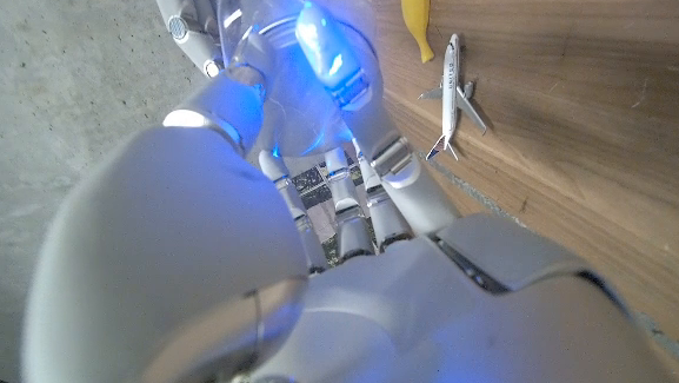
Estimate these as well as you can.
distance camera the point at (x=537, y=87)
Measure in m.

Around 0.224 m.

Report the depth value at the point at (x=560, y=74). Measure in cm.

Around 20.3 cm.

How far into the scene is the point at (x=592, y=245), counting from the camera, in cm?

Around 23.2 cm.

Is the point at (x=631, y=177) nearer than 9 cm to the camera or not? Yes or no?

No.

